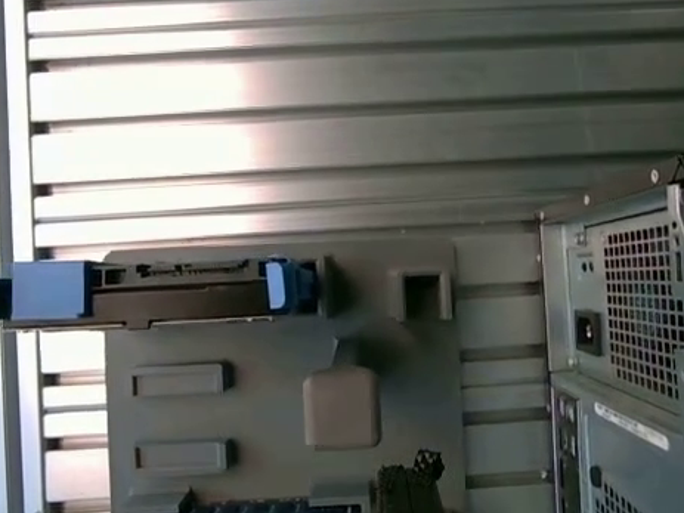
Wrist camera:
point (154, 380) further from lens than the disk @ (180, 289)
Reply YES or NO.

YES

Between the tall grey post @ (343, 408) and point (152, 417), which is further from where the shot was taken?

point (152, 417)

Please estimate how far the disk @ (180, 289) lies from the tall grey post @ (343, 408). [mm]

75 mm

Using depth, how far is point (173, 358) from point (152, 417) (mm)?

38 mm

dist point (440, 448) to point (154, 380) (mm)?

178 mm

Find the distance between point (173, 358) and the camera. [mm]

359 mm

